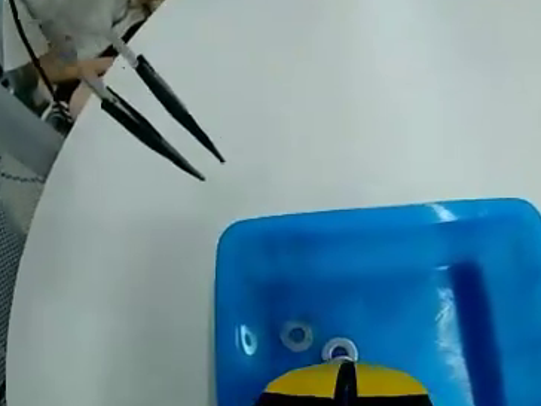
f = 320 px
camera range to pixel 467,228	10.5 cm.
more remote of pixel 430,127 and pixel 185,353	Pixel 430,127.
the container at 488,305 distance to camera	11.4 cm.
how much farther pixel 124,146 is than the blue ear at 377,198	Not in frame.
